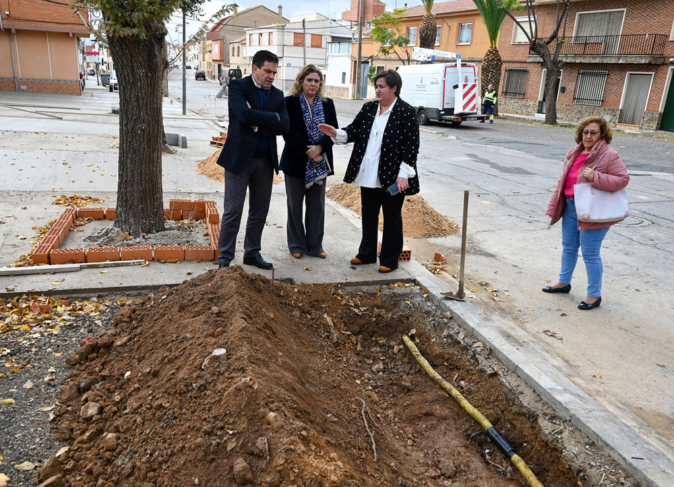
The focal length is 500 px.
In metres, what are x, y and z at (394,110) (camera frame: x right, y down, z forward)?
(0.54, -1.26, 4.71)

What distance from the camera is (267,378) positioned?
102 inches

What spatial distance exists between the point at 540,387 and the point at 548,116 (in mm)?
27151

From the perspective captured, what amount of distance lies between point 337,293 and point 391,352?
809 mm

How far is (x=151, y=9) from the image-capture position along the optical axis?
4609mm

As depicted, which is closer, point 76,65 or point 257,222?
point 257,222

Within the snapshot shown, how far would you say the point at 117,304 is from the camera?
4059mm

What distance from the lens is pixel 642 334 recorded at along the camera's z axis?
4.23 metres

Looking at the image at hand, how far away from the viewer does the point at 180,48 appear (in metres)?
7.82

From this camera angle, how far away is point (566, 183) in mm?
4773

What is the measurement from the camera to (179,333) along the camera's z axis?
3193 mm

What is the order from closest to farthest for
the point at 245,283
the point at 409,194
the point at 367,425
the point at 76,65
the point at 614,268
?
the point at 367,425
the point at 245,283
the point at 409,194
the point at 614,268
the point at 76,65

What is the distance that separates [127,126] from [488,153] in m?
12.0

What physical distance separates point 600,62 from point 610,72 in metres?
0.79

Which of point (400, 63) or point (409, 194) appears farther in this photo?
point (400, 63)

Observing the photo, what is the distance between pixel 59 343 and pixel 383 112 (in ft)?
10.9

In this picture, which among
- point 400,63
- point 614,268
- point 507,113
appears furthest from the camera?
point 400,63

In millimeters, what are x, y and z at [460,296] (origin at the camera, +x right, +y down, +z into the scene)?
(1074, 465, 4363)

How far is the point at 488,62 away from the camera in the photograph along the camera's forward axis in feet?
96.9

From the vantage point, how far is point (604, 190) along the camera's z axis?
4.41 meters

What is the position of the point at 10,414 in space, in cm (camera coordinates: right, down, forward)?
(-178, 93, 273)

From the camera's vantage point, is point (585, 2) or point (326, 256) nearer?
point (326, 256)

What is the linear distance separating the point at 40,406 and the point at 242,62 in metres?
76.6
